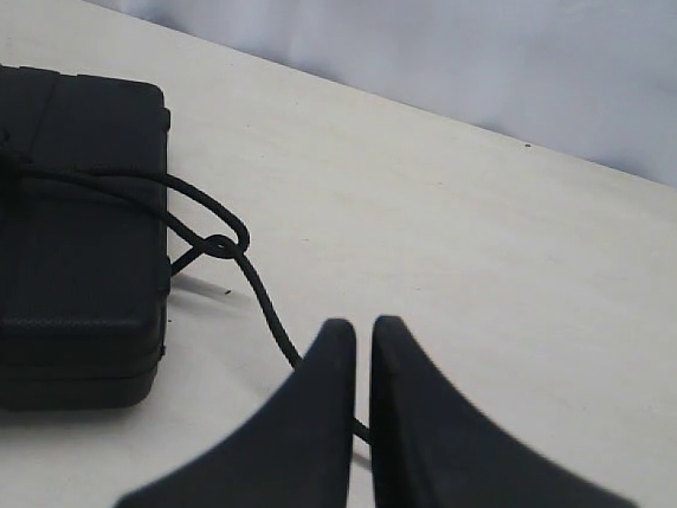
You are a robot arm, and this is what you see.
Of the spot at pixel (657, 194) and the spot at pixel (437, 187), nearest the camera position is the spot at pixel (437, 187).
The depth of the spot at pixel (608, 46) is 63 centimeters.
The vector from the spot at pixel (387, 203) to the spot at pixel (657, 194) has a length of 38 centimeters.
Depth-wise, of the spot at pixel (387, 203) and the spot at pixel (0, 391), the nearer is the spot at pixel (0, 391).
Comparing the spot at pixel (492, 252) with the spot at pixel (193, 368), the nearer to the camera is the spot at pixel (193, 368).
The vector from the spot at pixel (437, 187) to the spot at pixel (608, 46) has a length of 27 centimeters.
